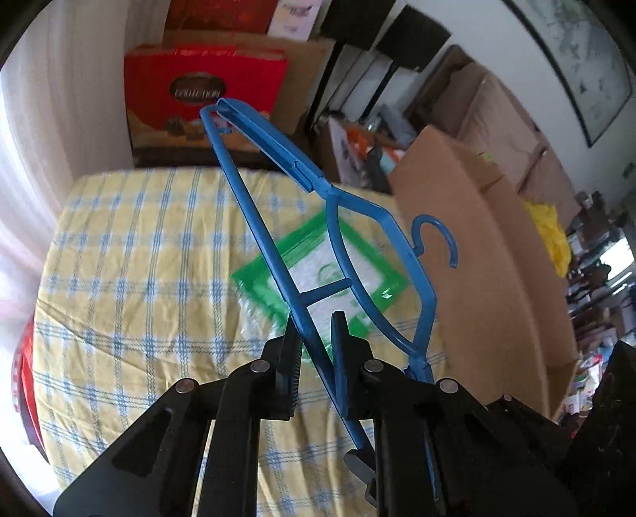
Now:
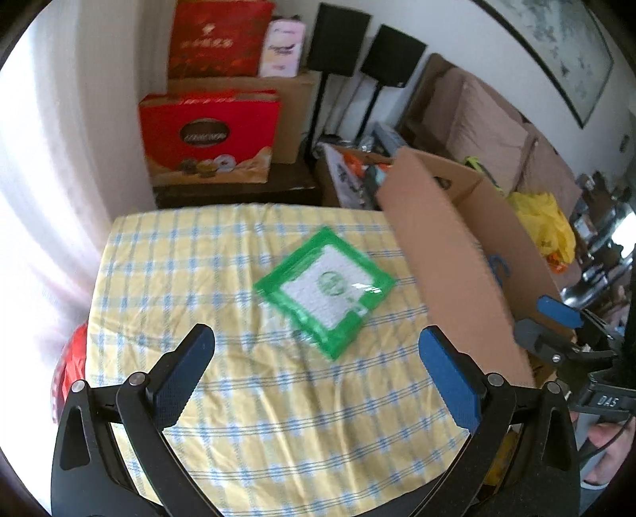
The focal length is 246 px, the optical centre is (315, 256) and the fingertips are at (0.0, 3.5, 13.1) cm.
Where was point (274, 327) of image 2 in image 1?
[255, 333]
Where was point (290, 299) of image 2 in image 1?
[280, 297]
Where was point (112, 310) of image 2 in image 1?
[59, 294]
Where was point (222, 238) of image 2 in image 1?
[199, 209]
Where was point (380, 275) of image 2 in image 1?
[391, 274]
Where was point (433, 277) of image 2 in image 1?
[451, 282]
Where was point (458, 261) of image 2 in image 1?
[489, 268]
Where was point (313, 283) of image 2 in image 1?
[310, 278]
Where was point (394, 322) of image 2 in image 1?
[402, 332]
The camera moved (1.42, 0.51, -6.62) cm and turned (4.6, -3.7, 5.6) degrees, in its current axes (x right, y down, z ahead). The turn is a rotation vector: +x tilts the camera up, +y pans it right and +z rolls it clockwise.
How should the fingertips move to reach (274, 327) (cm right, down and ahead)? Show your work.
Same point in image 1: (255, 333)
Lens distortion: small
With the camera's turn undone = (255, 333) rotated by (-4.6, 3.7, -5.6) degrees = (279, 359)
Parallax in y = 359 - 327 = 32 px
Pixels from centre = 359 - 256 = 103 px
Depth = (focal length * move down - pixels from centre * move ahead) / parallax = (246 * 0.51 - 103 * (-6.62)) / 32 = (125.46 - (-681.86)) / 32 = 807.32 / 32 = 25.2 cm
Right of the camera ~ -4.4 cm
Down from the camera ~ 7.6 cm
From the fingertips = (right, down, depth) - fingertips = (-4.4, 7.6, 25.2) - (0.0, 3.5, 13.1) = (-4.4, 4.1, 12.1) cm
If I closed now, would that point be between the fingertips? no
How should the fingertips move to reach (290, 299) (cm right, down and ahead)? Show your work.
Same point in image 1: (280, 297)
Lens distortion: small
With the camera's turn undone = (280, 297) rotated by (-4.6, 3.7, -5.6) degrees = (301, 320)
Parallax in y = 320 - 299 = 21 px
Pixels from centre = 320 - 256 = 64 px
Depth = (focal length * move down - pixels from centre * move ahead) / parallax = (246 * 0.51 - 64 * (-6.62)) / 21 = (125.46 - (-423.68)) / 21 = 549.14 / 21 = 26.1 cm
Right of the camera = (x - centre x) * depth / focal length = (290 - 315) * 26.1 / 246 = -2.7 cm
Down from the camera = (y - centre y) * depth / focal length = (299 - 256) * 26.1 / 246 = 4.6 cm
From the fingertips = (right, down, depth) - fingertips = (-2.7, 4.6, 26.1) - (0.0, 3.5, 13.1) = (-2.7, 1.1, 13.0) cm
If I closed now, would that point be between the fingertips? no
